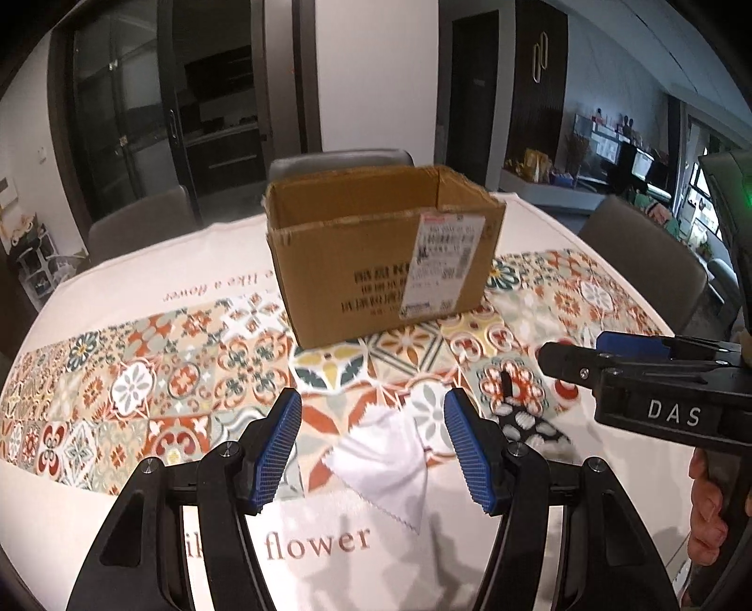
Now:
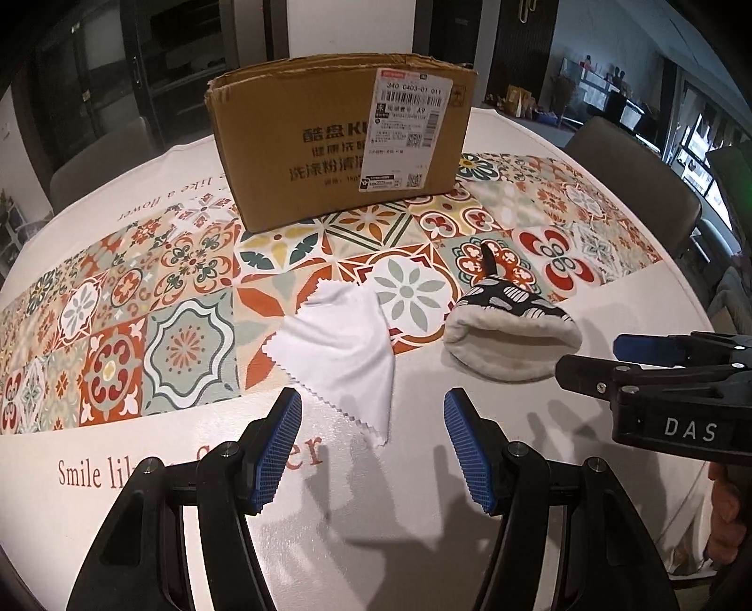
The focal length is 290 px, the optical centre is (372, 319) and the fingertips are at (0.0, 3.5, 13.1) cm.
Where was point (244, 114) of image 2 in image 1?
[303, 257]
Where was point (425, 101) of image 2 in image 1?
[460, 240]
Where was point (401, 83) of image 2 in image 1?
[441, 227]
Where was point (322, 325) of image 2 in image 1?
[370, 445]
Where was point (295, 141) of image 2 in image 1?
[347, 280]
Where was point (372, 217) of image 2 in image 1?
[409, 341]
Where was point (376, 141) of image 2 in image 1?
[416, 277]
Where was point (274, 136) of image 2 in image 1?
[329, 278]
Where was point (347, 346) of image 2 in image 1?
[391, 462]
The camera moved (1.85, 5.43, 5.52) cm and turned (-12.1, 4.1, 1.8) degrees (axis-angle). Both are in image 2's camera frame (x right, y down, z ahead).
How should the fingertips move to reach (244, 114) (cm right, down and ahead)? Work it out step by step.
In image 1: (303, 257)
Lens distortion: too large to triangulate
Depth by eye ≈ 15.8 cm
Right of the camera ≈ -9.5 cm
Down from the camera ≈ -15.1 cm
From the fingertips = (right, down, depth) - fingertips = (-9.5, -15.1, 15.8) - (0.0, 3.5, 13.1) = (-9.5, -18.6, 2.7) cm
Would closing now pinch that exact spot? no
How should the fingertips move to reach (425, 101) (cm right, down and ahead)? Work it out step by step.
In image 1: (460, 240)
Lens distortion: too large to triangulate
Depth by eye ≈ 19.7 cm
Right of the camera ≈ 4.6 cm
Down from the camera ≈ -19.1 cm
From the fingertips = (right, down, depth) - fingertips = (4.6, -19.1, 19.7) - (0.0, 3.5, 13.1) = (4.6, -22.6, 6.6) cm
Would closing now pinch that exact spot? no
